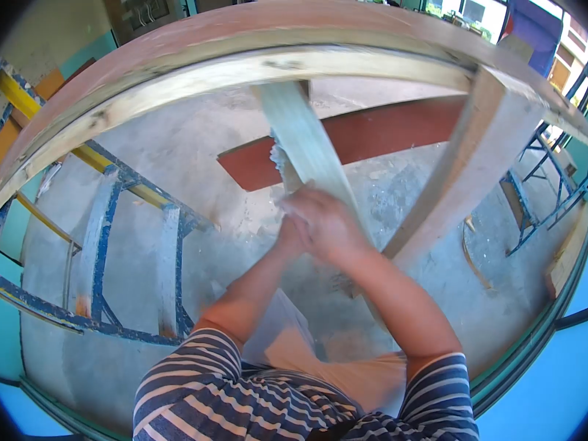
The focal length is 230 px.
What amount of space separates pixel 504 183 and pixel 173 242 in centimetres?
165.3

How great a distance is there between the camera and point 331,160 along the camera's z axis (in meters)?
0.368

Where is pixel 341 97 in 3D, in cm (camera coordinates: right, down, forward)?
(34.8, -91.8, 147.2)

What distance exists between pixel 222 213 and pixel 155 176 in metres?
0.581

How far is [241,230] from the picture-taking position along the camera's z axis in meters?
1.022

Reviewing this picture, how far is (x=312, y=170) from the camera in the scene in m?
0.438

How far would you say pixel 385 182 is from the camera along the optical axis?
111.0 cm

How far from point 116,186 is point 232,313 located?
476 mm

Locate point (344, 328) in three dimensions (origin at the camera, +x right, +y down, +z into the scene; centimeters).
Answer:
(19.3, 41.8, 78.5)

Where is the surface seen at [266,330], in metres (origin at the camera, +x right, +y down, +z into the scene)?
(-0.075, 0.294, 0.547)

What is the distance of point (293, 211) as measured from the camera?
0.302 m

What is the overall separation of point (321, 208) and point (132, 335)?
54.7cm

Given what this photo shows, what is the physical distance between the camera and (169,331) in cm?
56.3

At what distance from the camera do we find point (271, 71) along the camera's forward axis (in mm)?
127

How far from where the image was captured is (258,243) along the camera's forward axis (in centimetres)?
100.4

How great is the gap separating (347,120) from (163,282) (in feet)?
2.436

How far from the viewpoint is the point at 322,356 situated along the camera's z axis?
2.388 feet
